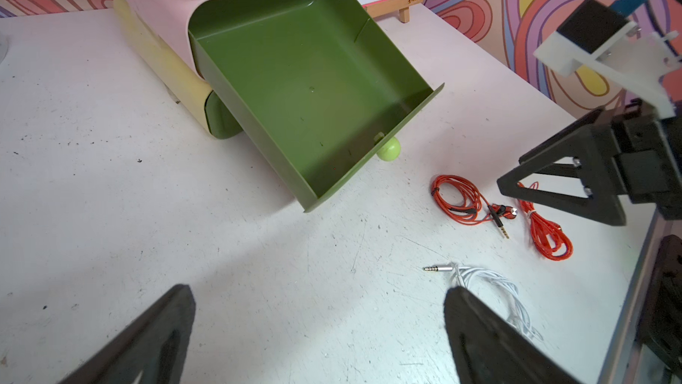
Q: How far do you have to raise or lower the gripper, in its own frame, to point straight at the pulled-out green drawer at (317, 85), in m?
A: It's 0.030 meters up in the gripper's frame.
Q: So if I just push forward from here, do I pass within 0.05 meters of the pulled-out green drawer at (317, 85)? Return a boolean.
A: true
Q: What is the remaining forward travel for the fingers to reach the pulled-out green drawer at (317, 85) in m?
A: 0.222 meters more.
